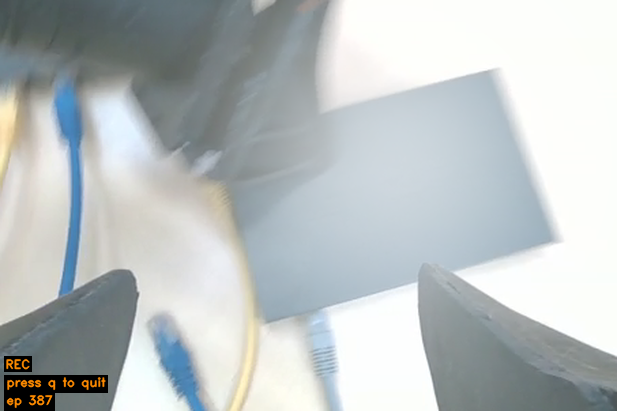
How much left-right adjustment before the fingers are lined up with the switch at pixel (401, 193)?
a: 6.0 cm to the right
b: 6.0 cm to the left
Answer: a
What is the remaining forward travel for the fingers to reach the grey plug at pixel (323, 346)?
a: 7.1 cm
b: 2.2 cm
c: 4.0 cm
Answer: c
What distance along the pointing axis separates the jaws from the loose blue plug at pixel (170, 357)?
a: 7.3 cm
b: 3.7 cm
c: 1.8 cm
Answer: b
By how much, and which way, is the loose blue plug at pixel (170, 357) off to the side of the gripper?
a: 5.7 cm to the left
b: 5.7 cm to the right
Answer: a
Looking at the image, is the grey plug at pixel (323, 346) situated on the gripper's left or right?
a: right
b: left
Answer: a
